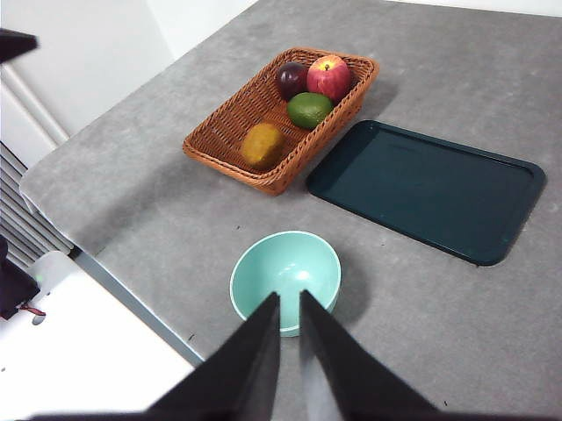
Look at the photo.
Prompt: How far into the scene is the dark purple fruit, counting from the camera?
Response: Close to 0.636 metres.

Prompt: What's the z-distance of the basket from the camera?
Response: 0.631 metres, roughly.

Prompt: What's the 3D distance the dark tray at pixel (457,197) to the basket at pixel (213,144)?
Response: They're about 0.368 metres apart.

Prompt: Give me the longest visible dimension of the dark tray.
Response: About 0.267 metres, I think.

